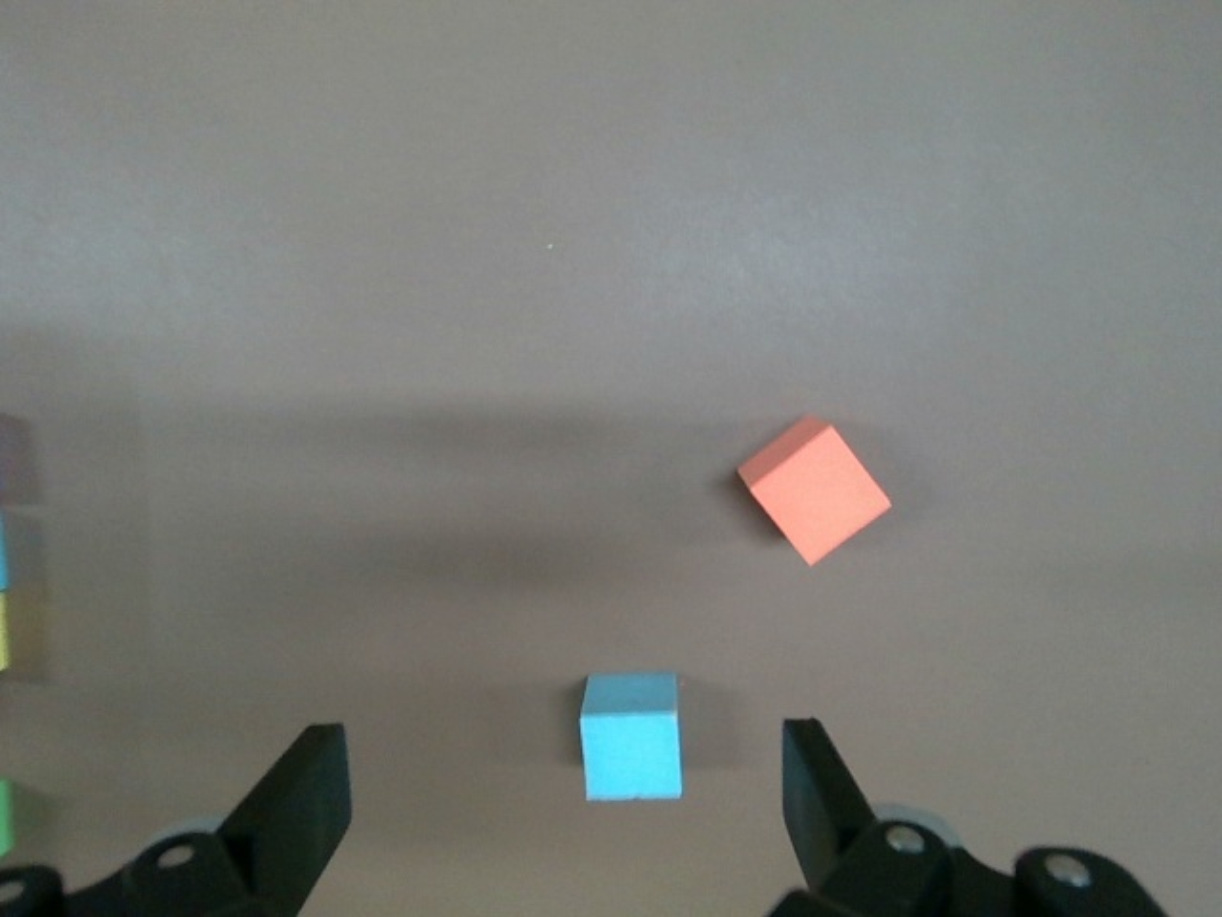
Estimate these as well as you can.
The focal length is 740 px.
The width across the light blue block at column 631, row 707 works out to 6.0 cm.
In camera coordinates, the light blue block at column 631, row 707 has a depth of 47.4 cm.
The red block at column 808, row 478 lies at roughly 42.5 cm from the camera.
